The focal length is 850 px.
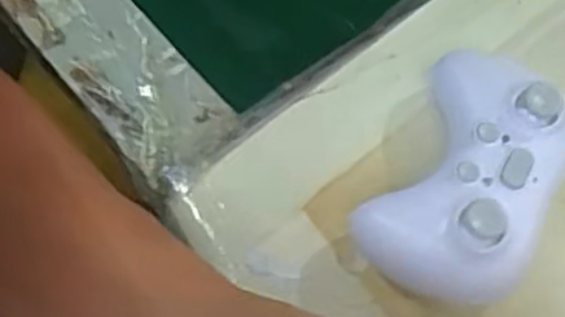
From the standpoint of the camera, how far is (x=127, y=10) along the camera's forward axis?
0.417 m

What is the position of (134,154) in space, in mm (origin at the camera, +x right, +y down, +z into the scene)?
(-67, -2, 391)

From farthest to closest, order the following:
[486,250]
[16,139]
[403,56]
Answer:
[403,56] → [16,139] → [486,250]

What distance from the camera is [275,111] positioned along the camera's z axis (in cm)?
39.1

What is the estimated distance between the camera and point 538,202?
344 mm

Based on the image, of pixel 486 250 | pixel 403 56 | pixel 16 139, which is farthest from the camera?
pixel 403 56

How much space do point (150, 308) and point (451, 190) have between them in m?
0.131

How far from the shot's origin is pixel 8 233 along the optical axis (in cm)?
34.2

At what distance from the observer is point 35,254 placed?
32.5 cm

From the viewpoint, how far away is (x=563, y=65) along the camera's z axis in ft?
1.327

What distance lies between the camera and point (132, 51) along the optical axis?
1.343 feet

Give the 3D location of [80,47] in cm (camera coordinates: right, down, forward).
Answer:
(-9.6, -5.3, 41.0)

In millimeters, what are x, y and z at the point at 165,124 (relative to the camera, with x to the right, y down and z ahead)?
(-54, -16, 395)

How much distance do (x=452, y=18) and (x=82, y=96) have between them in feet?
0.593

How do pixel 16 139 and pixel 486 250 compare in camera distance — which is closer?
pixel 486 250

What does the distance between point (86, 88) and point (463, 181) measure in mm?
183

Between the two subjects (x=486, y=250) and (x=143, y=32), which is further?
(x=143, y=32)

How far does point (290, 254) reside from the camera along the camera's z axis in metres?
0.363

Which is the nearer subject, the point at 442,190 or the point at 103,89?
the point at 442,190

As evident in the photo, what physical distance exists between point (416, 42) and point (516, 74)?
58 mm

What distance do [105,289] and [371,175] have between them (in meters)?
0.139

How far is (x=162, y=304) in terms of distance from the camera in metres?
0.271

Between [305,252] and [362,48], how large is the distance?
105mm
